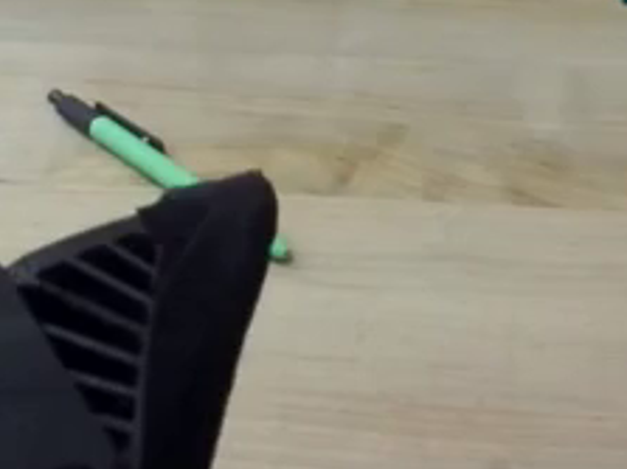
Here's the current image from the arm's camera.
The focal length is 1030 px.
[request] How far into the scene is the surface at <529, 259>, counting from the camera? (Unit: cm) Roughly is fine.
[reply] The depth of the surface at <529, 259> is 37 cm.
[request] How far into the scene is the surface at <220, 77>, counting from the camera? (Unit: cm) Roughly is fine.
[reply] The depth of the surface at <220, 77> is 47 cm.
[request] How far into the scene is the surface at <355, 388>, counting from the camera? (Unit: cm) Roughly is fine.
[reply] The depth of the surface at <355, 388> is 35 cm.
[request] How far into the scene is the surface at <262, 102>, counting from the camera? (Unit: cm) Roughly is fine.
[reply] The depth of the surface at <262, 102> is 46 cm.
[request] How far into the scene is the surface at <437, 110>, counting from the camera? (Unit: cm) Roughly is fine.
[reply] The depth of the surface at <437, 110> is 44 cm.
